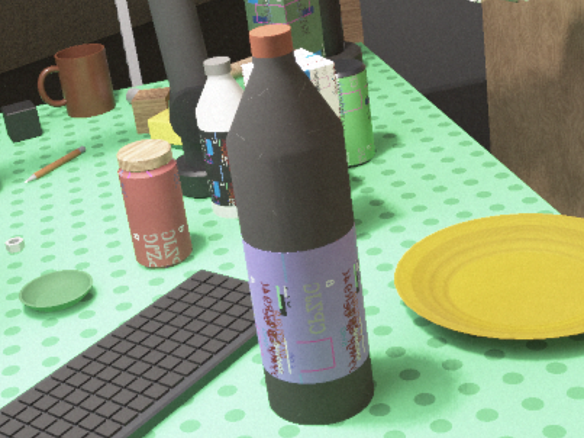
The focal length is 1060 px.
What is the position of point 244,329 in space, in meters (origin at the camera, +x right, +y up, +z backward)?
(-0.043, -0.100, -0.962)

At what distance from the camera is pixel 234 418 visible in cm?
87.0

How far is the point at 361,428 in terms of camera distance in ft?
2.749

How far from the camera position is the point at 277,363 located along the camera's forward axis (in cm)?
83.5

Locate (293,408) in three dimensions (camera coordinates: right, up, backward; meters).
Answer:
(0.001, -0.149, -0.847)

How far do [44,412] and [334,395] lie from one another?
24.6 cm

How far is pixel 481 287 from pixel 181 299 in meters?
0.284

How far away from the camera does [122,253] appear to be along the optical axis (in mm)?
1173

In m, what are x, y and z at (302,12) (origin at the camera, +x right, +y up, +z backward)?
(0.013, 0.268, -1.375)

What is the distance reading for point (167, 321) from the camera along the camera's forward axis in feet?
3.252

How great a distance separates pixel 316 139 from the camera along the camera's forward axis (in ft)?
2.473

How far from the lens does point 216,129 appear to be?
1.172 metres

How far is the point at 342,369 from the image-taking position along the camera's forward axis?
831mm

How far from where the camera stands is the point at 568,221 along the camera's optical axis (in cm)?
106.3
